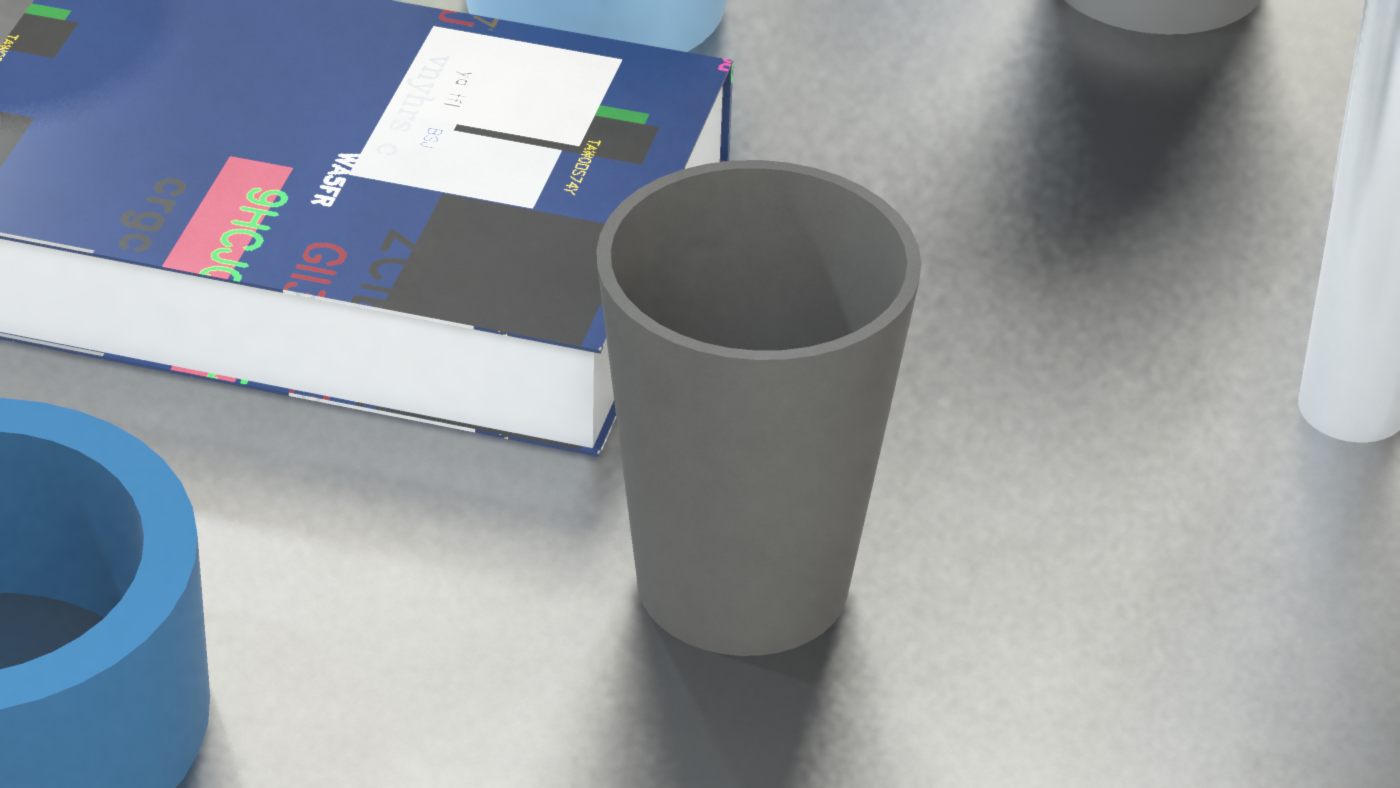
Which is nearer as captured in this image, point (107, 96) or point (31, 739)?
point (31, 739)

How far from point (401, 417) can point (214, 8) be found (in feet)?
0.455

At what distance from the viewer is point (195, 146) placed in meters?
0.909

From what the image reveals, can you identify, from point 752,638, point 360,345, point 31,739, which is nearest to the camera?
point 31,739

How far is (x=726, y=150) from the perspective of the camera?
961mm

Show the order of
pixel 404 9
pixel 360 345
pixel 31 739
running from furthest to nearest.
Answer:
pixel 404 9 → pixel 360 345 → pixel 31 739

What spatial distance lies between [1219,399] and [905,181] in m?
0.112

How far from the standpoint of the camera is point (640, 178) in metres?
0.904

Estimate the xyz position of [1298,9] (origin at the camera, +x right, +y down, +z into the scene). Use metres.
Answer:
(0.166, -0.107, 1.027)

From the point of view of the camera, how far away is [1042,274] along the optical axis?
3.060 ft

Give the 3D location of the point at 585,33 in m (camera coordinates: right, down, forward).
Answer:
(-0.031, -0.096, 0.987)

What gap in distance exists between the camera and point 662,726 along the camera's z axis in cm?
80.6

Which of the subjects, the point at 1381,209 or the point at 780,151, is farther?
the point at 780,151

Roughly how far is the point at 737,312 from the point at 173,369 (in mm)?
151

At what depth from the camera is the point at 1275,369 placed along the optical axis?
0.906 m

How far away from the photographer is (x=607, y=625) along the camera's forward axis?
0.830 m

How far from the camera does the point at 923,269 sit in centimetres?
93.3

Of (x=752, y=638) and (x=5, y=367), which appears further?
(x=5, y=367)

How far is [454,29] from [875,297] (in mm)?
192

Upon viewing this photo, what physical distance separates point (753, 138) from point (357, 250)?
0.453 ft

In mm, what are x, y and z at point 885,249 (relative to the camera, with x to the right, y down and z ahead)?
(40, -31, 797)

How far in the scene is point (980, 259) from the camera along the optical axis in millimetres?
937
